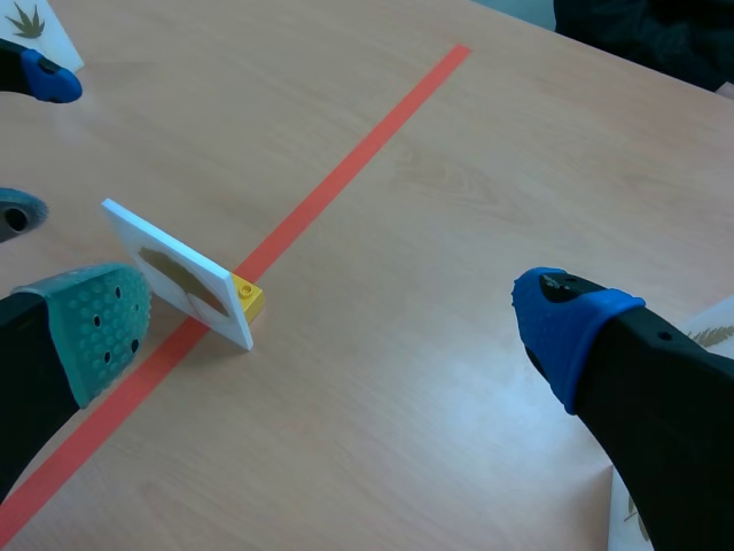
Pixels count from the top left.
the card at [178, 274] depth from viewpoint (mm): 276
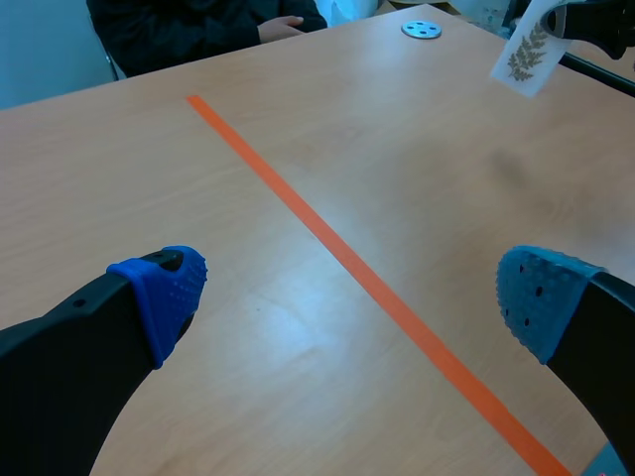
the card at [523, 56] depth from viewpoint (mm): 415
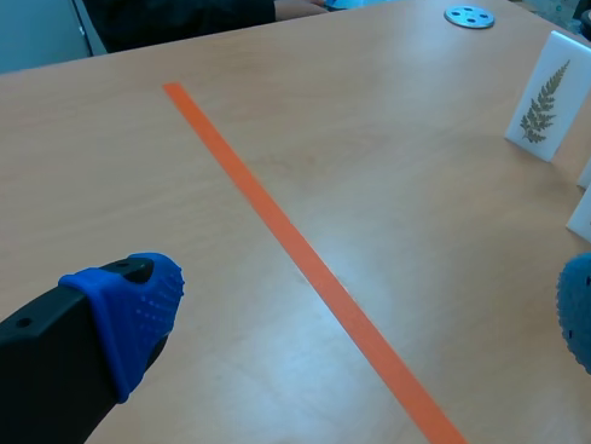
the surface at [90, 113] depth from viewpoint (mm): 505
